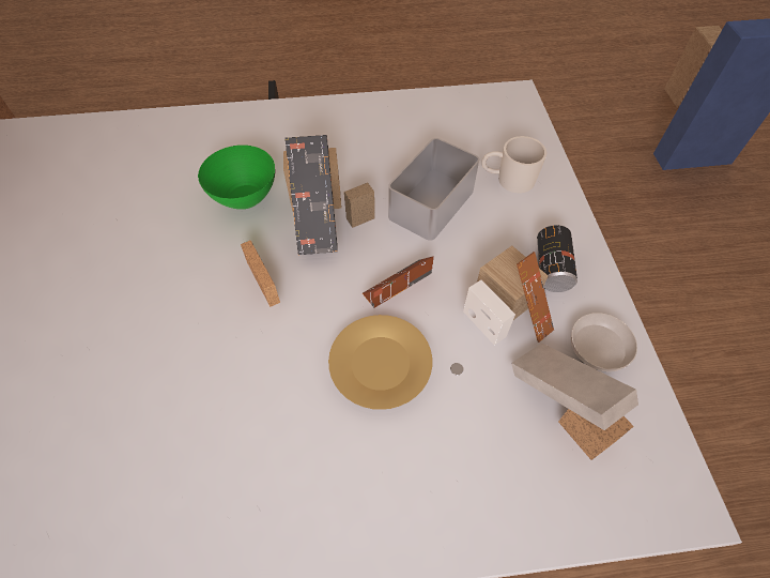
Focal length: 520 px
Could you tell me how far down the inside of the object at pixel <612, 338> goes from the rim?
2.4 cm
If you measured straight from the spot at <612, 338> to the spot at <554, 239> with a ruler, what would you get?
21.4 cm
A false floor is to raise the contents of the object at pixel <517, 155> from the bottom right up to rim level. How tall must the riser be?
8.3 cm
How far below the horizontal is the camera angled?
56°
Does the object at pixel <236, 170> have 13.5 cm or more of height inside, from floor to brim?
no
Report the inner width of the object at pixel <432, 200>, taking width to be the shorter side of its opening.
11.0 cm
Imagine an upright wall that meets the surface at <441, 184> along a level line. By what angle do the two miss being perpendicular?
0°
